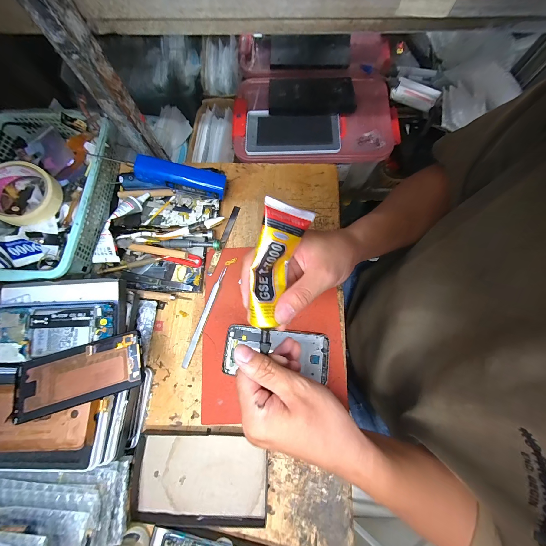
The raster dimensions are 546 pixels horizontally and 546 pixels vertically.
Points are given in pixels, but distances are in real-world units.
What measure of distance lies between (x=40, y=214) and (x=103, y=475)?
0.354 metres

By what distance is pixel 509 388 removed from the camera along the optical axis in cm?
19.6

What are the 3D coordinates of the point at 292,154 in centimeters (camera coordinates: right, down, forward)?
(3.7, -22.9, 46.3)

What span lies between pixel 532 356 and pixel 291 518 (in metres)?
0.326

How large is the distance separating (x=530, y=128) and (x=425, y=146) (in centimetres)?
35.9

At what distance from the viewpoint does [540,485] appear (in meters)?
0.187

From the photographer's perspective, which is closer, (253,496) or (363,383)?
(253,496)

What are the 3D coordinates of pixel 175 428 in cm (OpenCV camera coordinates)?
(-13.5, 21.5, 33.3)

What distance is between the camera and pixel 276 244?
21.1 centimetres

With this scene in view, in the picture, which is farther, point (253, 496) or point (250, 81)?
point (250, 81)

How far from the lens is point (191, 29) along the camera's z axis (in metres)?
0.247

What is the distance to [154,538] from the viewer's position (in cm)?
31.1

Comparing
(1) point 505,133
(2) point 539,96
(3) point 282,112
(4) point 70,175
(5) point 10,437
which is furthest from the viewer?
(3) point 282,112

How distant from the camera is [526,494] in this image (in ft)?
0.629

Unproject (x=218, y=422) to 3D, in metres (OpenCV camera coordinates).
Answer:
(-0.075, 0.207, 0.332)

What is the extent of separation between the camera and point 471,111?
430mm

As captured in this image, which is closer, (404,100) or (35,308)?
(35,308)

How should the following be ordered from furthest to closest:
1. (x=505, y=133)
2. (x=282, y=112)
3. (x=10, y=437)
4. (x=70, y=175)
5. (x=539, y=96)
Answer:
(x=282, y=112)
(x=70, y=175)
(x=10, y=437)
(x=505, y=133)
(x=539, y=96)

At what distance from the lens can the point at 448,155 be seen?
1.004ft

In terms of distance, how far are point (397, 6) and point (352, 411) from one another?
0.553 m

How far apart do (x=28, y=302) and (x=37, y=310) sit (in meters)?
0.033

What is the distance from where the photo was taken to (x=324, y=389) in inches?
8.25

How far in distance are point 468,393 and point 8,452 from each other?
1.589 feet
